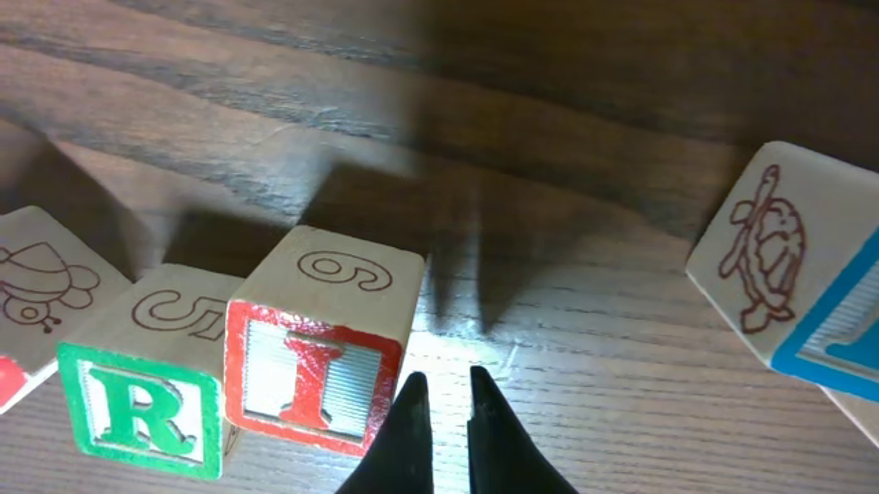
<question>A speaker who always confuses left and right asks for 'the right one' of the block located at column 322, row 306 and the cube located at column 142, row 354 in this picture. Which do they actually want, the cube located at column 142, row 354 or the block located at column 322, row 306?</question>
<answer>the cube</answer>
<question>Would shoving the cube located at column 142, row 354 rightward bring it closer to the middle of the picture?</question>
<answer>yes</answer>
